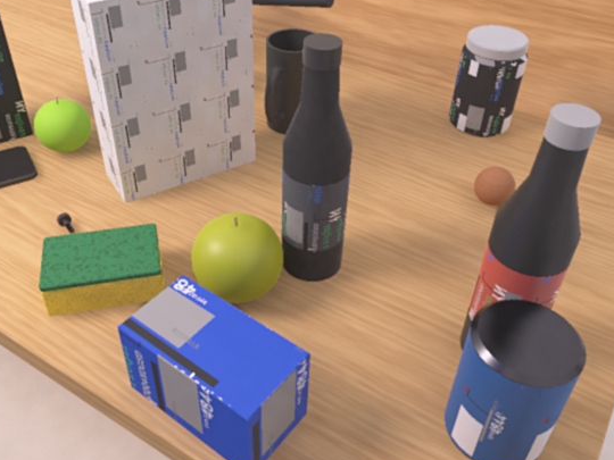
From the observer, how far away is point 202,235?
56.2 cm

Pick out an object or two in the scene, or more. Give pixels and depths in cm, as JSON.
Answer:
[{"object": "sponge", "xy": [100, 269], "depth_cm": 56.4}, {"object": "box", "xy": [169, 70], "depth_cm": 63.1}, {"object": "bottle", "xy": [316, 167], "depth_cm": 52.9}]

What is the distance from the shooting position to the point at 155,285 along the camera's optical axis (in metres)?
0.576

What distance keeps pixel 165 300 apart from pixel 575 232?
30.2 centimetres

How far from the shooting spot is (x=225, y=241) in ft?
1.794

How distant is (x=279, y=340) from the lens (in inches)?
18.33

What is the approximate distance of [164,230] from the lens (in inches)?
26.21

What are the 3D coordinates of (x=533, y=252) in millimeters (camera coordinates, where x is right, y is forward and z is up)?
(157, 455, -16)

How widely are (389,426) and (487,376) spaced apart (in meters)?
0.110

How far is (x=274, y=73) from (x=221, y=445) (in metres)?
0.432

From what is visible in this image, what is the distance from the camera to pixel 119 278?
1.837 feet

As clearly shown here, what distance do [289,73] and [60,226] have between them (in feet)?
1.026

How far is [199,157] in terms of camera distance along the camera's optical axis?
0.715m

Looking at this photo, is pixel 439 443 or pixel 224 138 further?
pixel 224 138

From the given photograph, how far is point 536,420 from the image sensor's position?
433 millimetres

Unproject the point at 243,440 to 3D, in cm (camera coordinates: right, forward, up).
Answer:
(-4.3, 43.6, -14.2)

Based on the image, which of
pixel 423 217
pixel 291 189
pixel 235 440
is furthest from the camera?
pixel 423 217

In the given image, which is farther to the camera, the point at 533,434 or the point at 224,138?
the point at 224,138
